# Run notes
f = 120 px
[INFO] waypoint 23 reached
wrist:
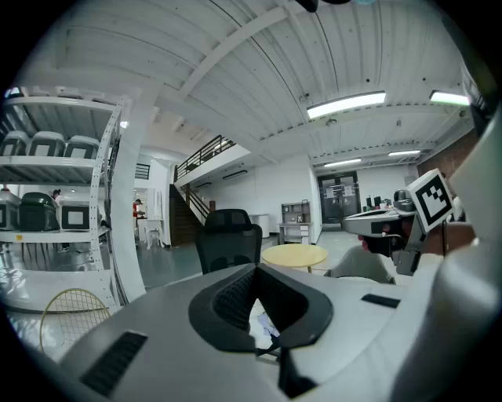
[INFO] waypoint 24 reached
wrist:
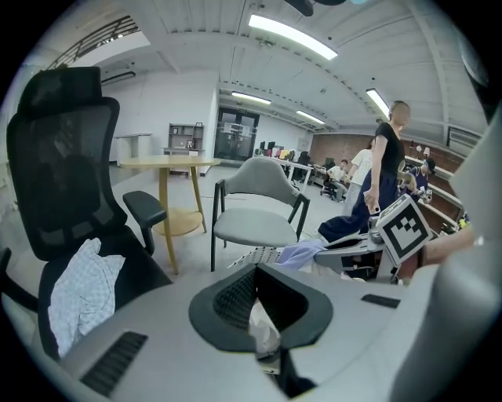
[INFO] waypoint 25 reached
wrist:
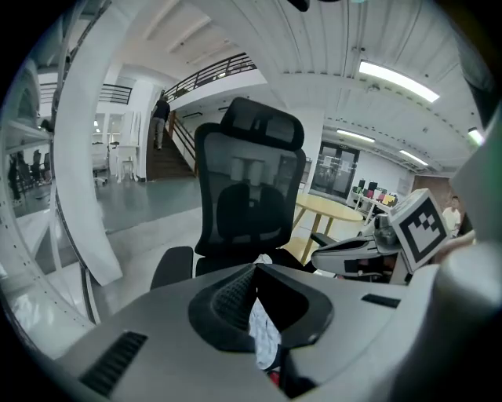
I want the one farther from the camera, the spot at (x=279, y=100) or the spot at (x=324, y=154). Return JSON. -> {"result": "spot at (x=324, y=154)"}
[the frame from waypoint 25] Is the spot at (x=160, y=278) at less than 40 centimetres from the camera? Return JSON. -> {"result": true}
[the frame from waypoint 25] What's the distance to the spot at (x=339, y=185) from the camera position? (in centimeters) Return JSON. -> {"result_cm": 430}
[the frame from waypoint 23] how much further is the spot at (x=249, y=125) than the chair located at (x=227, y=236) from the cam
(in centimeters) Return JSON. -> {"result_cm": 127}
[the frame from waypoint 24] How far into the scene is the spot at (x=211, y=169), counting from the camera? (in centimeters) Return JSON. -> {"result_cm": 372}
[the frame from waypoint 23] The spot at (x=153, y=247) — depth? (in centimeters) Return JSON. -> {"result_cm": 250}
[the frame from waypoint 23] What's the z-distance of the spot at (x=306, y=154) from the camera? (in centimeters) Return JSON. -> {"result_cm": 324}
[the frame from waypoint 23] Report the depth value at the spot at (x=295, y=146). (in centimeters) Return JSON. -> {"result_cm": 299}
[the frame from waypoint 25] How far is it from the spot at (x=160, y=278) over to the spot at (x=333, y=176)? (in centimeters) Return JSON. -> {"result_cm": 560}
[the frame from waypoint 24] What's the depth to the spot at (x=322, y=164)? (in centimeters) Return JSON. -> {"result_cm": 451}
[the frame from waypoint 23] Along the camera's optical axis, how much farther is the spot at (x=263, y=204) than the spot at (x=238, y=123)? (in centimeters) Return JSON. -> {"result_cm": 190}
